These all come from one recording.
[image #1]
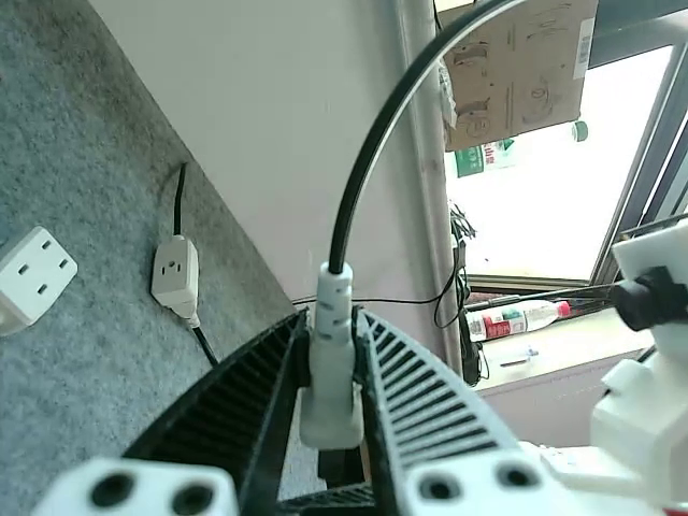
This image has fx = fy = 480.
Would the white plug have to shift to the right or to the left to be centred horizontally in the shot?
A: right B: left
A

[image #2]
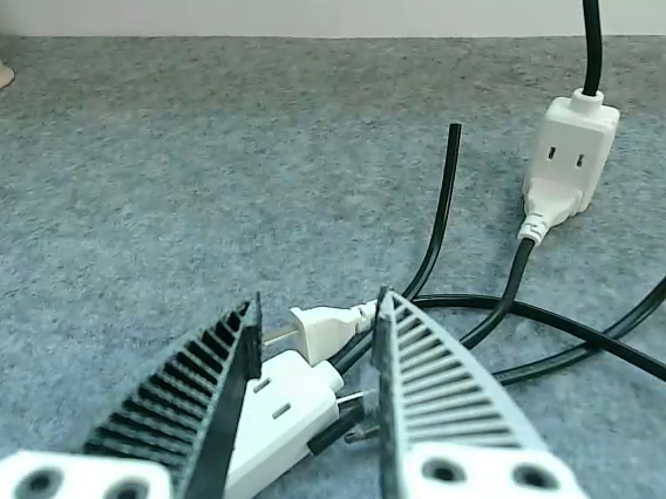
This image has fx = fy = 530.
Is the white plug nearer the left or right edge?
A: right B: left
A

